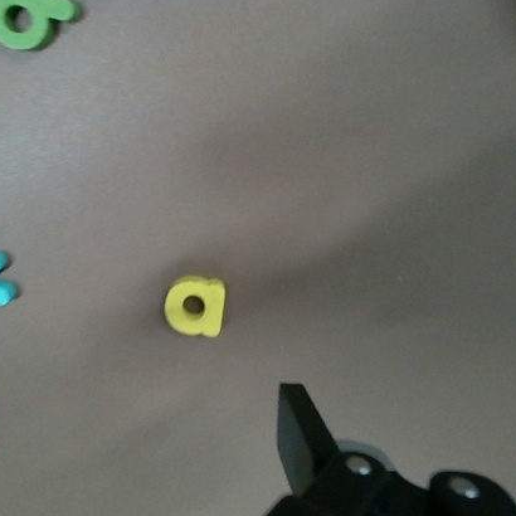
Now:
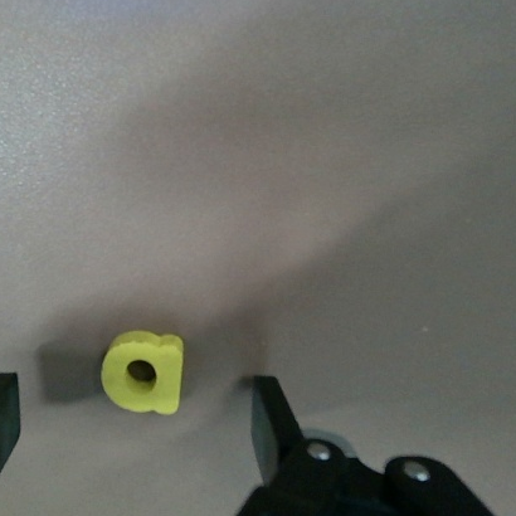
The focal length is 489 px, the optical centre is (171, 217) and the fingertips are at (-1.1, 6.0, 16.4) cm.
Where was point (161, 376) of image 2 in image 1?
[208, 307]
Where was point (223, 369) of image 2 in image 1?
[254, 303]
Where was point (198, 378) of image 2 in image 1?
[235, 310]
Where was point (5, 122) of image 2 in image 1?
[104, 122]
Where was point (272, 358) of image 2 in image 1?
[289, 296]
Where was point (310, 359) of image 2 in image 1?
[317, 297]
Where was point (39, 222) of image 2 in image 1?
[124, 194]
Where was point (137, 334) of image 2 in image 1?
[192, 277]
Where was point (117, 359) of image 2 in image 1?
[177, 294]
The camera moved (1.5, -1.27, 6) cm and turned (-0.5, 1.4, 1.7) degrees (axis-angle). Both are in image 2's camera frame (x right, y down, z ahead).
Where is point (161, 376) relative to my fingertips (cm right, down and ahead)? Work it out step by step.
Match in image 1: (208, 307)
Lens distortion: small
Corrected for the turn = (208, 307) rotated by (0.5, -1.4, -1.7) degrees = (199, 301)
Disparity in y = 301 - 376 = -75 px
Pixels from centre = 301 - 217 = 84 px
Depth = (focal length × move down - pixels from centre × move ahead) / disparity = (489 × (-1.27) - 84 × 6) / (-75) = (-621.03 - 504) / (-75) = -1125.03 / (-75) = 15.0 cm
Right of the camera = (x - centre x) × depth / focal length = (161 - 171) × 15.0 / 489 = -0.3 cm
Down from the camera = (y - centre y) × depth / focal length = (376 - 217) × 15.0 / 489 = 4.9 cm
From the fingertips = (right, down, depth) - fingertips = (-0.3, 4.9, 15.0) - (-1.1, 6.0, 16.4) = (0.8, -1.1, -1.4) cm
Between the fingers? maybe
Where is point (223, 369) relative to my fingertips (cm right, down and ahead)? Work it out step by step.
Match in image 1: (254, 303)
Lens distortion: small
Corrected for the turn = (254, 303) rotated by (0.5, -1.4, -1.7) degrees = (244, 296)
Disparity in y = 296 - 369 = -73 px
Pixels from centre = 296 - 217 = 79 px
Depth = (focal length × move down - pixels from centre × move ahead) / disparity = (489 × (-1.27) - 79 × 6) / (-73) = (-621.03 - 474) / (-73) = -1095.03 / (-73) = 15.0 cm
Right of the camera = (x - centre x) × depth / focal length = (223 - 171) × 15.0 / 489 = 1.6 cm
Down from the camera = (y - centre y) × depth / focal length = (369 - 217) × 15.0 / 489 = 4.7 cm
From the fingertips = (right, down, depth) - fingertips = (1.6, 4.7, 15.0) - (-1.1, 6.0, 16.4) = (2.7, -1.3, -1.4) cm
Between the fingers? maybe
